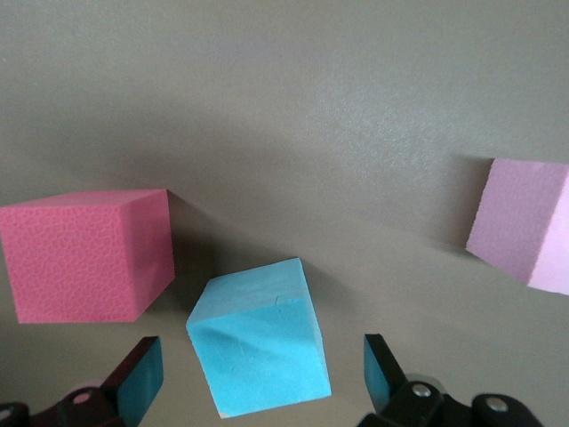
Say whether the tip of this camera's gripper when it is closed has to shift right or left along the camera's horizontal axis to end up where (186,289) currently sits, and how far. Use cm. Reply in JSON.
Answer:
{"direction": "left", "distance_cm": 5.5}

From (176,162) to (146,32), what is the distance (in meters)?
0.075

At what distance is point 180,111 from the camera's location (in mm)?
204

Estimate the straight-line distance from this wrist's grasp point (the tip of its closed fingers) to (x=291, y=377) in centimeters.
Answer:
2.5

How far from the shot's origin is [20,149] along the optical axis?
210 millimetres

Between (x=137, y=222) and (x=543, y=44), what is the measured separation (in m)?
0.243

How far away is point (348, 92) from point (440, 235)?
105mm

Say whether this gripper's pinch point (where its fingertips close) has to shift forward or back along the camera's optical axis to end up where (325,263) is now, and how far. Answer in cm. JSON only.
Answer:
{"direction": "forward", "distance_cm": 5.7}

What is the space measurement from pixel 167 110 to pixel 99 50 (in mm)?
51

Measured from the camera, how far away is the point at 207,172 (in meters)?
0.211

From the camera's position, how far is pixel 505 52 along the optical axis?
0.636 feet

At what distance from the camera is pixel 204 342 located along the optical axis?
0.167 meters

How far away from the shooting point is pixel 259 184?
21.2 centimetres

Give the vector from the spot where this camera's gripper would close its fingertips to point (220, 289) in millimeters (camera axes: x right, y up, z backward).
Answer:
(-28, 17, -35)

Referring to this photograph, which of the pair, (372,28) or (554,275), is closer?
(554,275)

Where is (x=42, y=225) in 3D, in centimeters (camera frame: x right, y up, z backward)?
(-11.3, -0.5, -15.7)

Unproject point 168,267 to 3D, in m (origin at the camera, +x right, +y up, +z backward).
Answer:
(-0.073, -0.032, -0.212)

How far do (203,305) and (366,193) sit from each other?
11.6 cm

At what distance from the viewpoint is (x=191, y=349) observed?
0.235m

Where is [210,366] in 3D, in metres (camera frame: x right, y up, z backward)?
(-0.038, -0.075, -0.169)

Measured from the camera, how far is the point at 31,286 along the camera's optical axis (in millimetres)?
163

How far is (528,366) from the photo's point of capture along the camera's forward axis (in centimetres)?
23.3

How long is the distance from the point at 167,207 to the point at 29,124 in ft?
0.315

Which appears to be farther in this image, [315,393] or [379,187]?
[379,187]
